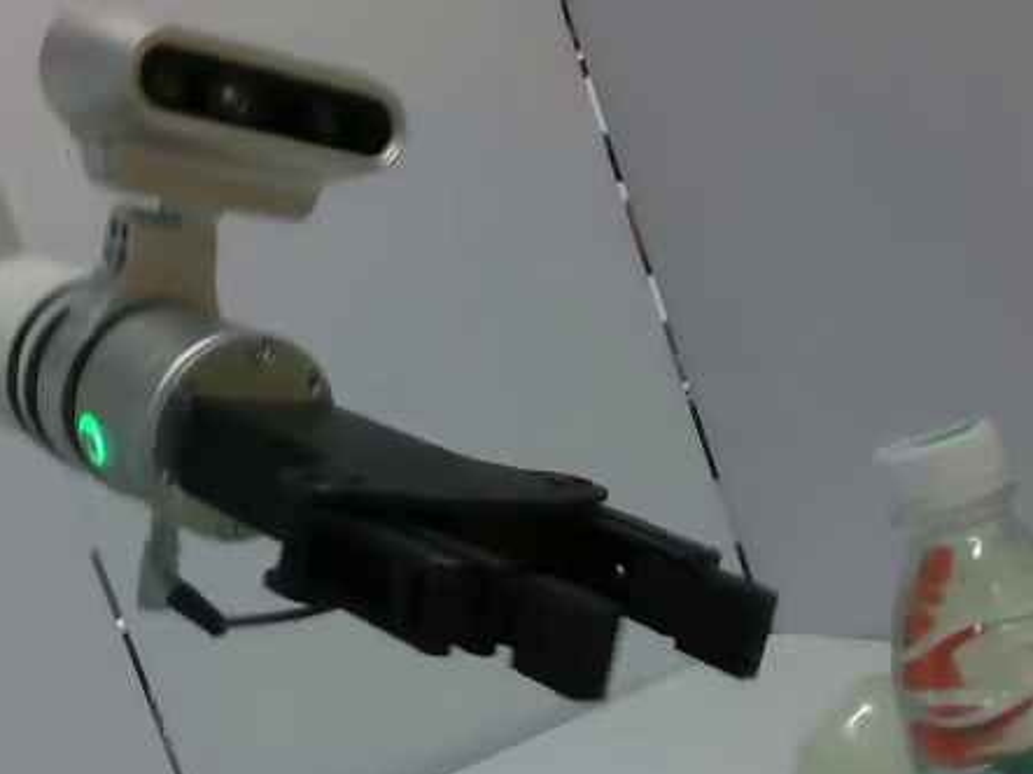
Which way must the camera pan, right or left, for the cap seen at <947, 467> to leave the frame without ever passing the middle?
Left
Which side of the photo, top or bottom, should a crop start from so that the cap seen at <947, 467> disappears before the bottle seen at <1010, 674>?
Top
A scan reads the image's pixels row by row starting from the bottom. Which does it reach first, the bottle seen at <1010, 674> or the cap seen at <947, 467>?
The bottle
